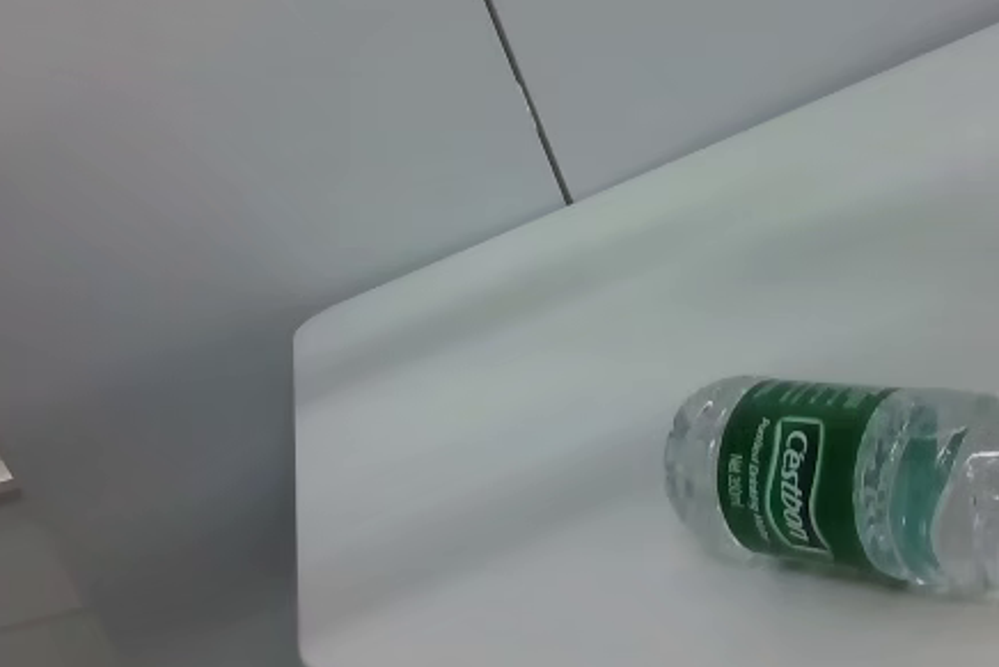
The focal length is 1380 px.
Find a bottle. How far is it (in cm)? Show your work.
Location: (945, 491)
Endpoints: (932, 591), (962, 394)
Span in the image = √((962 - 932)² + (591 - 394)²) = 199 px
True span ≈ 6.1 cm
Depth = focal length · true span / span in the image = 1380 · 6.1 / 199 = 42.3 cm
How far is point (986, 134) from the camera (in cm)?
78.9
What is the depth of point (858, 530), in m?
0.43
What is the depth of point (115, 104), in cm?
83.6
